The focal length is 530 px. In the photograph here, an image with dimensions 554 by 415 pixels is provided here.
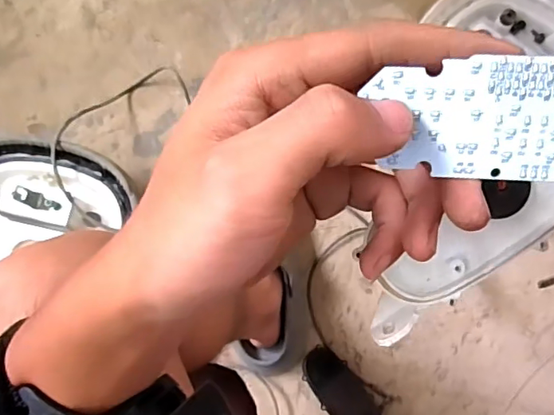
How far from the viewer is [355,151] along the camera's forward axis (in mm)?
141

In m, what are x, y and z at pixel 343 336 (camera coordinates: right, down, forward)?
(0.089, 0.171, 0.680)

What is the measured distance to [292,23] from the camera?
764mm

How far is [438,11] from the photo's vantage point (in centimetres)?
71.7

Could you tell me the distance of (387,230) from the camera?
0.188m

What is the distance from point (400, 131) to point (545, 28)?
0.672 m

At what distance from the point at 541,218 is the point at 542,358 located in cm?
52.2

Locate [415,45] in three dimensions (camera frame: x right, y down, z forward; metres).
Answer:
(0.042, -0.048, 0.157)

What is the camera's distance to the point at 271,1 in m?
0.774

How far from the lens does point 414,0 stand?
741 mm

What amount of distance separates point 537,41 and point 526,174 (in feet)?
2.098

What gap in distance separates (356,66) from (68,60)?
2.385 ft

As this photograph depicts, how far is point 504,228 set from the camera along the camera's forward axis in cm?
21.3

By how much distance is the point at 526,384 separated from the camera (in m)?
0.639

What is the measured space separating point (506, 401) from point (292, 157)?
2.089 feet

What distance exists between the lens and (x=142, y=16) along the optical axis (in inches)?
31.14

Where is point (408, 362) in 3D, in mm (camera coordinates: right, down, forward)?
(174, 203, 665)
